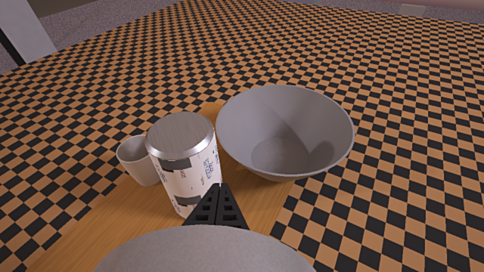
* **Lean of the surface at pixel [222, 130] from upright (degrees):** 28 degrees
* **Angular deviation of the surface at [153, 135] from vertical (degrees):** 90 degrees
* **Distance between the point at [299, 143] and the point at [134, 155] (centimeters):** 24 cm
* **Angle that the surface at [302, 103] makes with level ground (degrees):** 60 degrees
